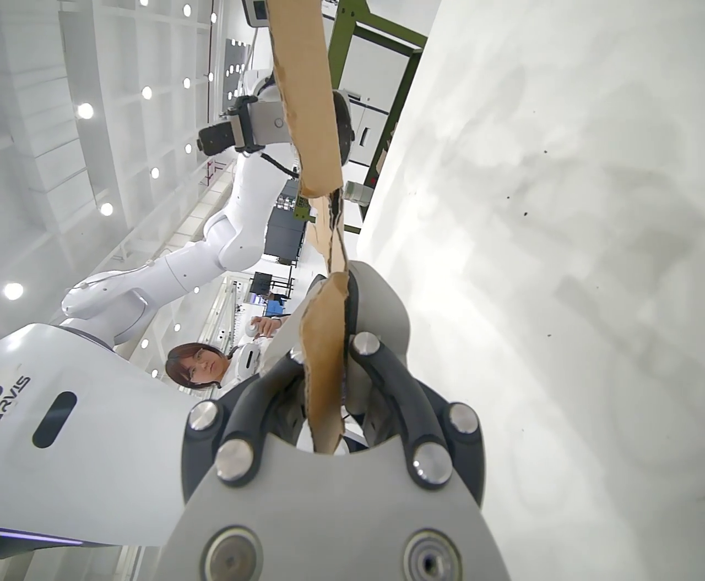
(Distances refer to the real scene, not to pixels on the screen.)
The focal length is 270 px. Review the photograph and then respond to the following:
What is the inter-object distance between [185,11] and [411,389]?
7.162 meters

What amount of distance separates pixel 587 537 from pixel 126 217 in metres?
5.824

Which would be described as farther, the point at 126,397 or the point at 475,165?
the point at 126,397

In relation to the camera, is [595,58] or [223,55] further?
[223,55]

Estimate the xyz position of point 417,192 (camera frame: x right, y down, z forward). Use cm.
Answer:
(11.3, -13.8, 41.8)

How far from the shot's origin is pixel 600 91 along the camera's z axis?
0.528 ft

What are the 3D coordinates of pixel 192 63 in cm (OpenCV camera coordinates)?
(-308.8, -433.0, 494.1)

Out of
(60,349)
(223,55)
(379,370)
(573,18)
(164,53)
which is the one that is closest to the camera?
(379,370)

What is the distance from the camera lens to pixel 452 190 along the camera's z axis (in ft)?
1.068

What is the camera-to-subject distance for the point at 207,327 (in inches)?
205.83

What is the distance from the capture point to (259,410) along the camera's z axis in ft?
0.224

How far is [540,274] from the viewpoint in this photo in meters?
0.196

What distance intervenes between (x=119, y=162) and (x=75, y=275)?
187.1 cm

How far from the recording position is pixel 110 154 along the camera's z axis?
3.720 meters

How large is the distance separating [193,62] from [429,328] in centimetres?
711.5

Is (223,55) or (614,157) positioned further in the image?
(223,55)

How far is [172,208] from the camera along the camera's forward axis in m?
5.342

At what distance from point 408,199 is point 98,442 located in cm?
56.2

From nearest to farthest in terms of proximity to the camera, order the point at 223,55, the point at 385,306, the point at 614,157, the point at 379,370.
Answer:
the point at 379,370 < the point at 385,306 < the point at 614,157 < the point at 223,55

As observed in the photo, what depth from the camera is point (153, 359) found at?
4450 millimetres

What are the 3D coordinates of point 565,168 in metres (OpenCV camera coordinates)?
(0.163, -0.083, 0.184)

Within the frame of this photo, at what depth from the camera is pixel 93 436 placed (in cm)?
30.5

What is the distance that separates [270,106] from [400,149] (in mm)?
336
